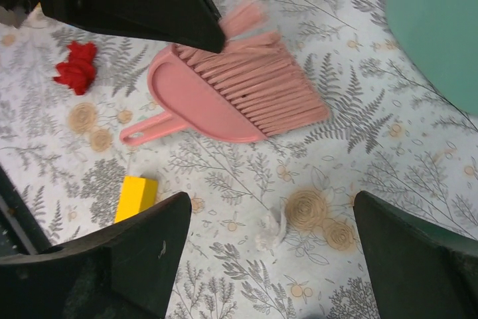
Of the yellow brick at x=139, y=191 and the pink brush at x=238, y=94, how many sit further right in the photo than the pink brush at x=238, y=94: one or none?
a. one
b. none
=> b
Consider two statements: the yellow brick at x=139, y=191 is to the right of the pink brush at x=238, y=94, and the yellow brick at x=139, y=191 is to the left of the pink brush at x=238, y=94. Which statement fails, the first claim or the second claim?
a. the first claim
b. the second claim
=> a
